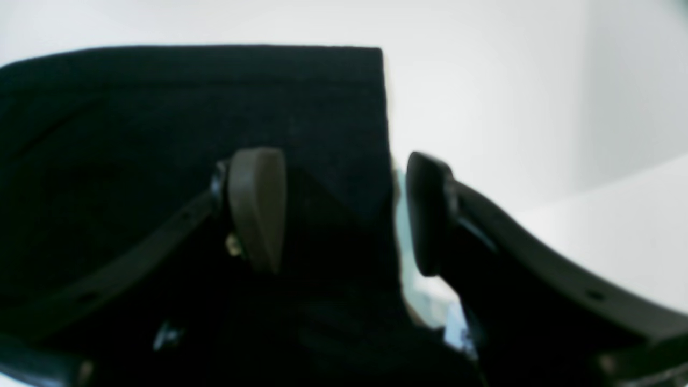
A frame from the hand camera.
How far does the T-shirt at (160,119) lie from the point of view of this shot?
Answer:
11.2 cm
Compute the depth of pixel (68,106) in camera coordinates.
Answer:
11.1 cm
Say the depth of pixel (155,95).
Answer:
11.3 cm
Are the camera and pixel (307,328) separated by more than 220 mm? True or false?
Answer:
false
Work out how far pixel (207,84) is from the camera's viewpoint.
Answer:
11.3 cm
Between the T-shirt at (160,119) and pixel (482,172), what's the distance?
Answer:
12.8 cm
